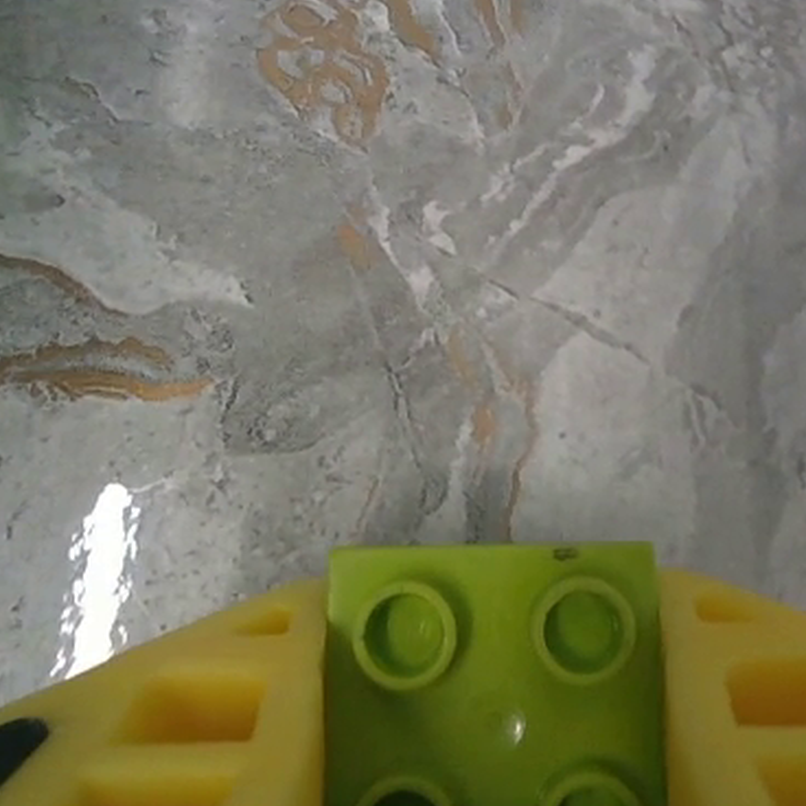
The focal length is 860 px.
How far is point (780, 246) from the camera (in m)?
0.114
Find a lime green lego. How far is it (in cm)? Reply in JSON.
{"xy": [493, 673], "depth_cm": 7.7}
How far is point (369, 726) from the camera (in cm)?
7.5
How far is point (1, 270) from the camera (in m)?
0.107
